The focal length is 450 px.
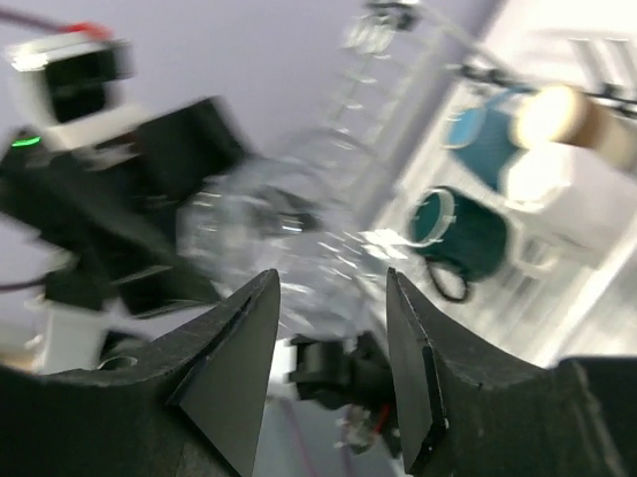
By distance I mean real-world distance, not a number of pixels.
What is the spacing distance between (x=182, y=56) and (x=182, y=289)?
1.804 feet

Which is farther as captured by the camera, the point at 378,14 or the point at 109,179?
the point at 378,14

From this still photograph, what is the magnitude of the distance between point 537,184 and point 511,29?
48.0cm

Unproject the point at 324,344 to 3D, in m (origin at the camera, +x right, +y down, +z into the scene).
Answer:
(0.009, 0.133, 0.572)

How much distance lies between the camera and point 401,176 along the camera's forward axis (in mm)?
819

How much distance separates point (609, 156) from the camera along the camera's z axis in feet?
1.22

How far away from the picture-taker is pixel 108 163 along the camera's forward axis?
0.901 feet

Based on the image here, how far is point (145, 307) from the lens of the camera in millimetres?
262

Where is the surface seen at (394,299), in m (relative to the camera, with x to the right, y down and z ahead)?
(0.021, 0.016, 0.121)

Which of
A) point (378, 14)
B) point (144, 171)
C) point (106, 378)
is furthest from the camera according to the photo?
point (378, 14)

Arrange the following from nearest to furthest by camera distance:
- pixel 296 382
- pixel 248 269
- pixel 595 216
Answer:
1. pixel 248 269
2. pixel 595 216
3. pixel 296 382

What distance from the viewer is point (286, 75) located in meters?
0.72

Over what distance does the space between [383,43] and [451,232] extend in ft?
0.69

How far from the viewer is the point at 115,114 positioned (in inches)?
11.22

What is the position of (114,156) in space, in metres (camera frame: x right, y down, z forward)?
(-0.123, -0.049, 0.278)

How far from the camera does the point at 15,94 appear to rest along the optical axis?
2.125 ft

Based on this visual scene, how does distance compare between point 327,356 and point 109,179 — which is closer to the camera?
point 109,179

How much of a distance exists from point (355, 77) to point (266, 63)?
0.15m

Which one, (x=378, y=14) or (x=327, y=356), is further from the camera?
(x=327, y=356)

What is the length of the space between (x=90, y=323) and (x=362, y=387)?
0.33m

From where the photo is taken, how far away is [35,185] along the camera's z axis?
0.31m

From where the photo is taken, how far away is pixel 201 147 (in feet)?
0.99

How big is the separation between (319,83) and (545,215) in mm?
513
